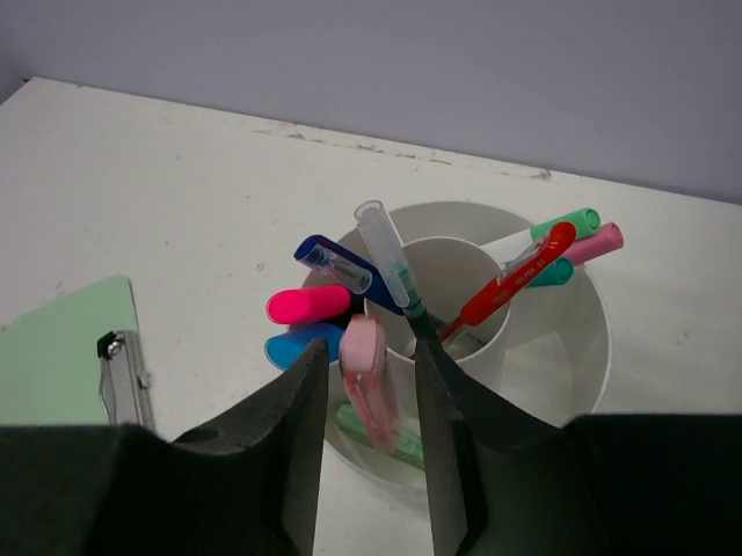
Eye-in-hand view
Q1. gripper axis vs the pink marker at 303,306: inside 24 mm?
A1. no

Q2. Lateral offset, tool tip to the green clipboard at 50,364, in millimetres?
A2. 249 mm to the left

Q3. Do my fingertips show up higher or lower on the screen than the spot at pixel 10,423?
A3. higher

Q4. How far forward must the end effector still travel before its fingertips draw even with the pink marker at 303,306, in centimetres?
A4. about 4.7 cm

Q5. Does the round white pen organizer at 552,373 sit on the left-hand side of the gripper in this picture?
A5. no

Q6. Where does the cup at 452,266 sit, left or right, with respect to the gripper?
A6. right

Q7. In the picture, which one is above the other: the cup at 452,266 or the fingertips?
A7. the cup at 452,266

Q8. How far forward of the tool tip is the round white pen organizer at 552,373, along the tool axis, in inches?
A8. about 2.3 in

